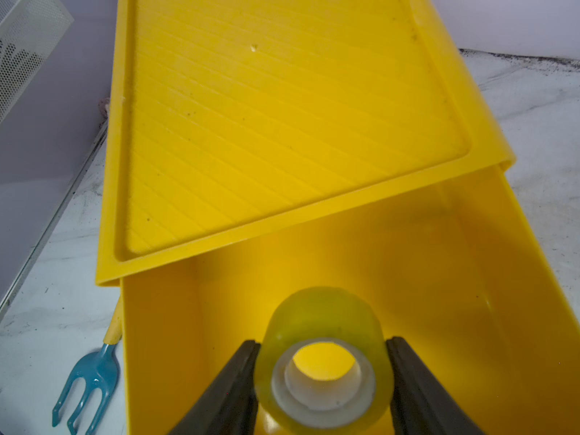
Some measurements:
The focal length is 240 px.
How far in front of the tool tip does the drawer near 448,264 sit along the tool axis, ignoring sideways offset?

5.7 cm

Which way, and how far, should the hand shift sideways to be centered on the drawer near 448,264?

7.6 cm to the right

